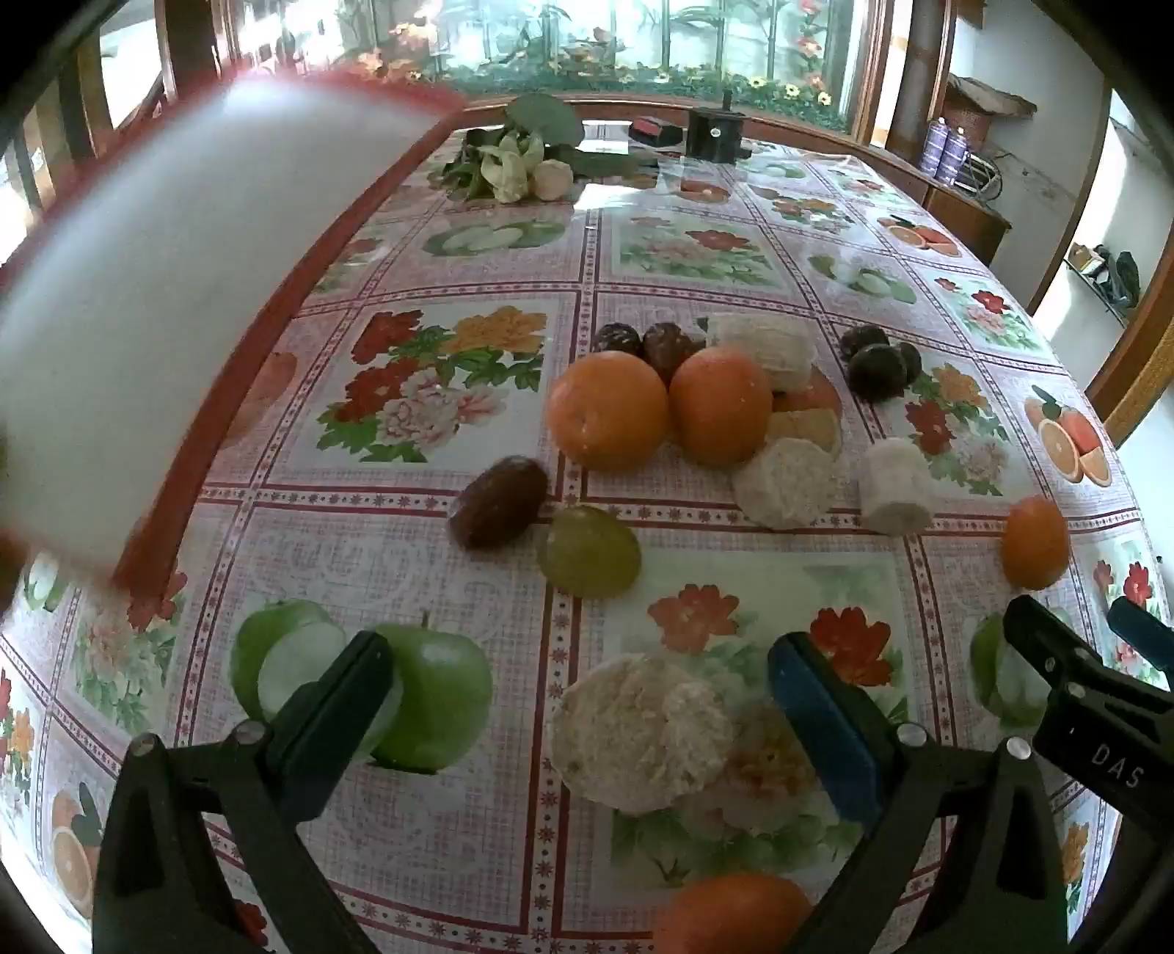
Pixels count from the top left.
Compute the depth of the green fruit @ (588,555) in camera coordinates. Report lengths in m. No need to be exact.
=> Its depth is about 0.11 meters.
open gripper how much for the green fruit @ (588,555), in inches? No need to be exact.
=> About 1 inch.
